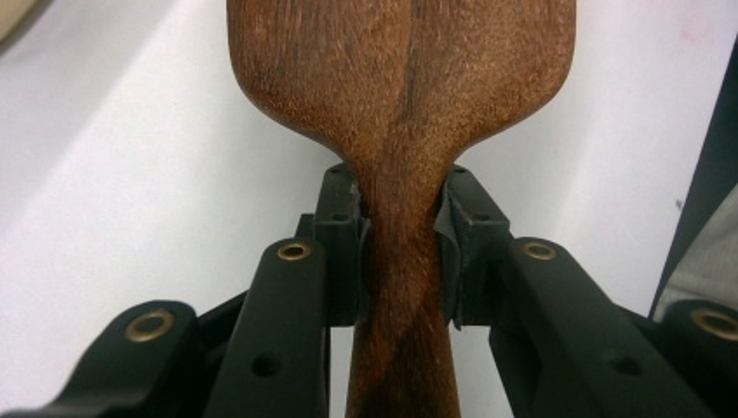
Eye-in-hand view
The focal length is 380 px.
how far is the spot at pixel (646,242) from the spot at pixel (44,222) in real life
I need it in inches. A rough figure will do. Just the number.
9
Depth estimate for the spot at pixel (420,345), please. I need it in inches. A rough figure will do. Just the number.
3
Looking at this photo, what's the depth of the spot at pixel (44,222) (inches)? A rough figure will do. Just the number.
6
